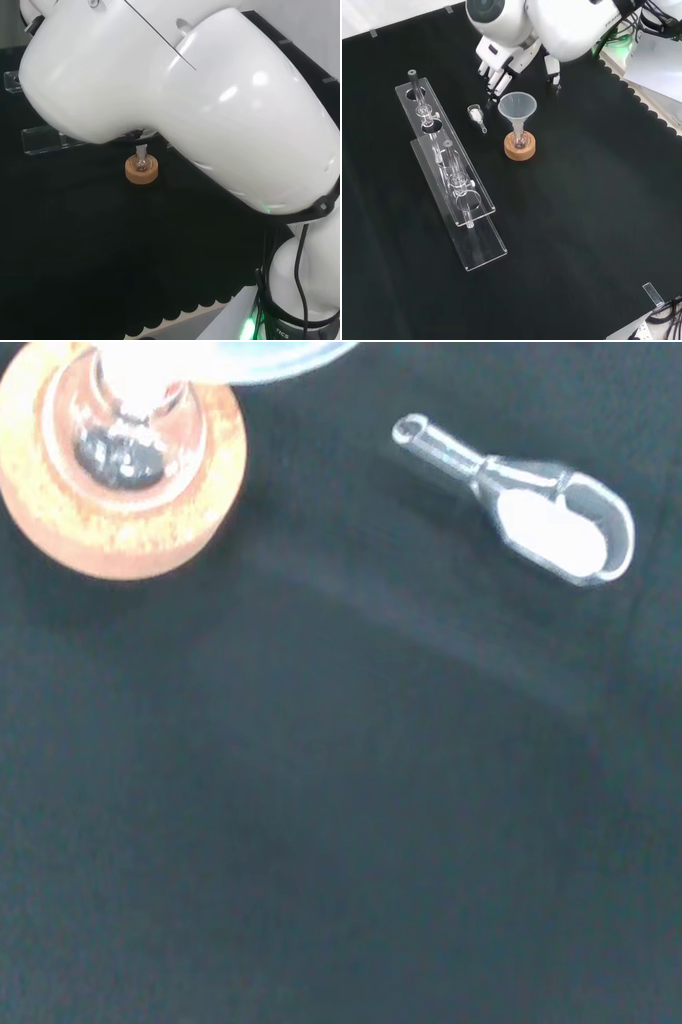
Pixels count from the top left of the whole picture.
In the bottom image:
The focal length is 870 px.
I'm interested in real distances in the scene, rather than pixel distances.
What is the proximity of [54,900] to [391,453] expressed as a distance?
8.02 inches

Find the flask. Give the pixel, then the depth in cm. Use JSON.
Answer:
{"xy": [130, 432], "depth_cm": 25.9}

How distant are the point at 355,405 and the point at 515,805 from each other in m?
0.166

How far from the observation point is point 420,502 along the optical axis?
340 mm

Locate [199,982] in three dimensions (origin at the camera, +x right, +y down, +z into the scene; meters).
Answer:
(-0.046, 0.098, 0.282)

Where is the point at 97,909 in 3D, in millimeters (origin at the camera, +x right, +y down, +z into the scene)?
(-78, 72, 276)

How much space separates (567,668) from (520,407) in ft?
0.359

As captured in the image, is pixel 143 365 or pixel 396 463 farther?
pixel 396 463

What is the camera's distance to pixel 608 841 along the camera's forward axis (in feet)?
1.126

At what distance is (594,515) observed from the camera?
350 mm

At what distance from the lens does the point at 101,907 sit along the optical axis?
276mm

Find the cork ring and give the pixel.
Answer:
[117,466]

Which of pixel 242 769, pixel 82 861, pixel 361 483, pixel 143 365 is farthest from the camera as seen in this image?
pixel 361 483

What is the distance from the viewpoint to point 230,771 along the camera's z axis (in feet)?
0.976

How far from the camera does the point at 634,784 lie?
13.84 inches

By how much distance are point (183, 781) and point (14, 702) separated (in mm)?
61

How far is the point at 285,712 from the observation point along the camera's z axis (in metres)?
0.308

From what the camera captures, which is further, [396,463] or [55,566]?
[396,463]

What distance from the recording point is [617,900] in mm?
340
